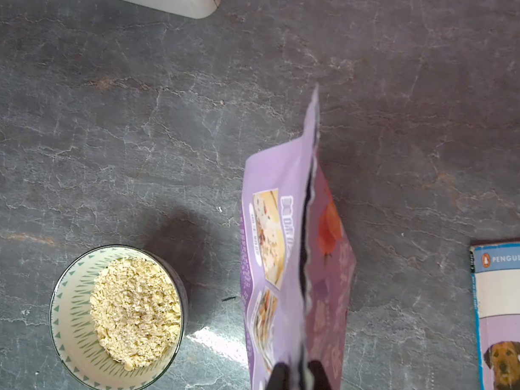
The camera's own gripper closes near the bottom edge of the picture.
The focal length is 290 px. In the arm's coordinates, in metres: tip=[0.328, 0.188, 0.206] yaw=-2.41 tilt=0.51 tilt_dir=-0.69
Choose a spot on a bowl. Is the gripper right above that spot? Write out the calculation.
Bowl: pixel (99, 372)
Spot straight below the gripper: (296, 378)
Gap right in the image ≈ -0.183 m
Gap up in the image ≈ -0.072 m (measured in the arm's xy plane; from this camera angle, the point appears above the landing spot)
Image right, in the arm's axes = (cos(yaw), sin(yaw)) = (cos(-2.41), sin(-2.41)) = (-0.744, -0.668)
Image up, in the arm's axes = (-sin(yaw), cos(yaw)) = (0.668, -0.744)
Move = gap right × image right + gap up × image up = -0.183 × (-0.744, -0.668) + (-0.072) × (0.668, -0.744) = (0.088, 0.176) m
Target = tip + move = (0.328, 0.188) + (0.088, 0.176) = (0.416, 0.364) m
Length of the move = √(0.088² + 0.176²) = 0.197 m
Lined up (within 0.02 m)? 0.197 ≥ 0.02, so no
